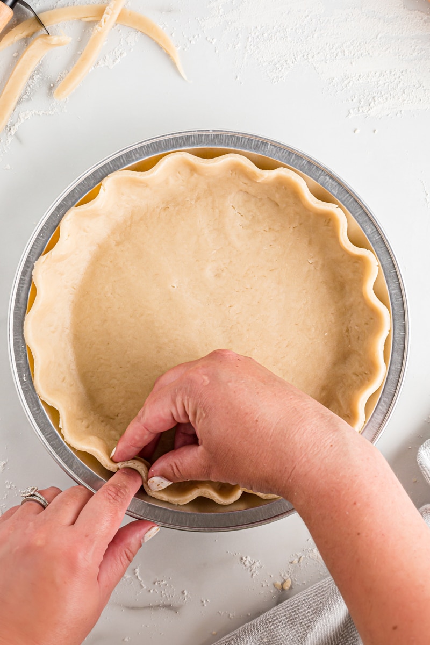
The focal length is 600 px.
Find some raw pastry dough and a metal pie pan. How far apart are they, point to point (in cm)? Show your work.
Raw pastry dough: at (200, 296), depth: about 38.1 cm
Metal pie pan: at (205, 149), depth: about 37.9 cm
Offset across the image: about 9.3 cm
Depth offset = 38.1 - 37.9 = 0.2 cm
Distance = sqrt(offset across the image^2 + depth offset^2) = sqrt(9.3^2 + 0.2^2) = 9.3 cm
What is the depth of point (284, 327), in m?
0.380
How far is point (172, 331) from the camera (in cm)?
37.9
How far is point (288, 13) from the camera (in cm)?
41.5
